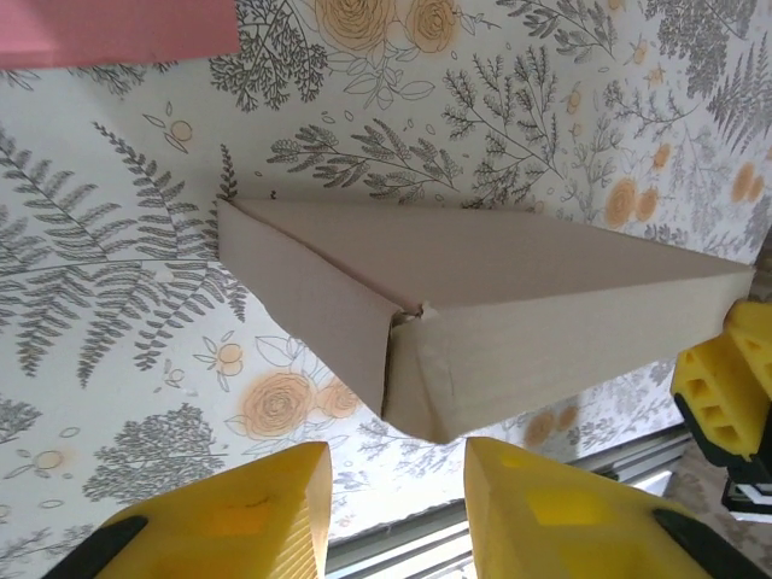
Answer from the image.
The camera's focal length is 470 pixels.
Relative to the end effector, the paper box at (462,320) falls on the right.
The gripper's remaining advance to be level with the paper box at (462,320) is 15 millimeters.
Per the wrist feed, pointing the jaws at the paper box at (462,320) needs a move up.
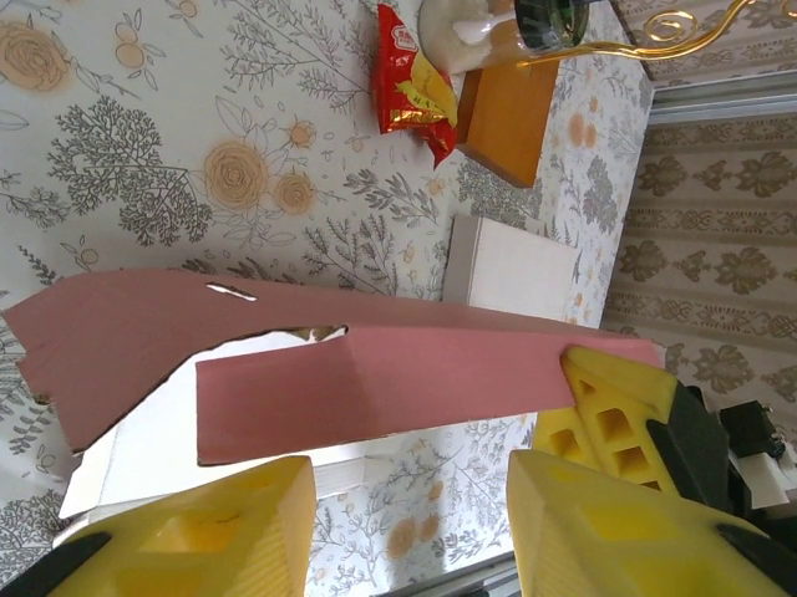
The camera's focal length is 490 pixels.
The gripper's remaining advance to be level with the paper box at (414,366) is 29 millimeters.
